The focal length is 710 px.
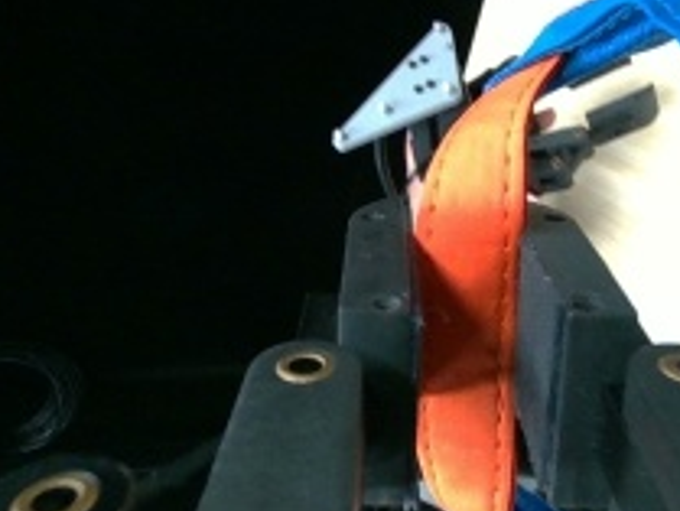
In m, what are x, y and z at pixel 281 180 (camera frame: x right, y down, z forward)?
(-0.104, -0.138, 1.300)

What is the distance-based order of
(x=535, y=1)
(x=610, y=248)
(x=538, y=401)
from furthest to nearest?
(x=535, y=1)
(x=610, y=248)
(x=538, y=401)

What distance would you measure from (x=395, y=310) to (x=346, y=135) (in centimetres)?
29.5

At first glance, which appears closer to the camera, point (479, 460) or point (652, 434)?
point (652, 434)

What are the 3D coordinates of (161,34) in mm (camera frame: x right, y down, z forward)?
(-278, -348, 1112)

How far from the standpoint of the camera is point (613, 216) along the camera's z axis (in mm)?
446

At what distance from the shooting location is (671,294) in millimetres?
403

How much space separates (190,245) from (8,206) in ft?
0.987

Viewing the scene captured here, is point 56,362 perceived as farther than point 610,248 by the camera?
Yes

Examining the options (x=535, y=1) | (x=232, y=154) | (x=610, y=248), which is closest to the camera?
(x=610, y=248)

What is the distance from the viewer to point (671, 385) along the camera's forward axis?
0.221 feet

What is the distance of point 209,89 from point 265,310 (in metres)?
0.465

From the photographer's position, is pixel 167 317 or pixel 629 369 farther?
pixel 167 317

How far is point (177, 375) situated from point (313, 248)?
1.190 ft

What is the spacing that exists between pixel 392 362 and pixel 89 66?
1131 mm

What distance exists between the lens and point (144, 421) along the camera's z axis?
4.595ft

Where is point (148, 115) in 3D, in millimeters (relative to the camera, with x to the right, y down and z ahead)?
(-309, -229, 1164)

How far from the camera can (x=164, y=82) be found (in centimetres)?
114.9

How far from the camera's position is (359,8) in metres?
1.198

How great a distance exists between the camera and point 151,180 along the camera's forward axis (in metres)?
1.219

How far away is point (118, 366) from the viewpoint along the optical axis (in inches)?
53.99

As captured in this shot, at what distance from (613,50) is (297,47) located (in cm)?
113.8

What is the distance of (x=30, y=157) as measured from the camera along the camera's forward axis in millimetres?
1130
